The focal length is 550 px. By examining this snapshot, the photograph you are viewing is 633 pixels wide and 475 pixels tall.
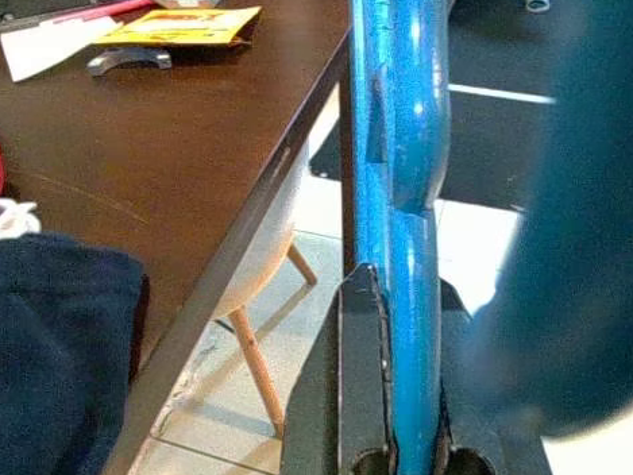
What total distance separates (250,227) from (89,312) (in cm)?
12.0

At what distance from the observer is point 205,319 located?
0.30m

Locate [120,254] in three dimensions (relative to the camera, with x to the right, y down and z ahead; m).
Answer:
(-0.094, 0.008, 0.270)

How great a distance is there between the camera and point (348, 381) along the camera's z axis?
74 mm

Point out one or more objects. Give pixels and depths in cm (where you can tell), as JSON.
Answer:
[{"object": "blue plastic hanger", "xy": [416, 155]}, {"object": "blue bar", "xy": [413, 400], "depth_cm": 6.7}]

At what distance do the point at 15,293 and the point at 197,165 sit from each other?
0.16m

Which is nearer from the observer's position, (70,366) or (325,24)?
(70,366)

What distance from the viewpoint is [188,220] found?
312 mm

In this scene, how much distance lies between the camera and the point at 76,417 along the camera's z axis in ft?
0.69

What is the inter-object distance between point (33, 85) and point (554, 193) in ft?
1.63

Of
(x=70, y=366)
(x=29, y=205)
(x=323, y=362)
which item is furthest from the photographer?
(x=29, y=205)

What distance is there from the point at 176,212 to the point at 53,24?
34.5 centimetres

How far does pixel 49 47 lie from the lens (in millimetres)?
501

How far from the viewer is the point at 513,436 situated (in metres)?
0.07

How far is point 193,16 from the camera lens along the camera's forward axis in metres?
0.53

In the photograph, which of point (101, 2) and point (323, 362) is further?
point (101, 2)

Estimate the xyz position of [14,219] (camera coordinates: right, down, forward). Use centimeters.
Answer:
(-14.7, -0.9, 27.6)

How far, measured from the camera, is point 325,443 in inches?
2.68
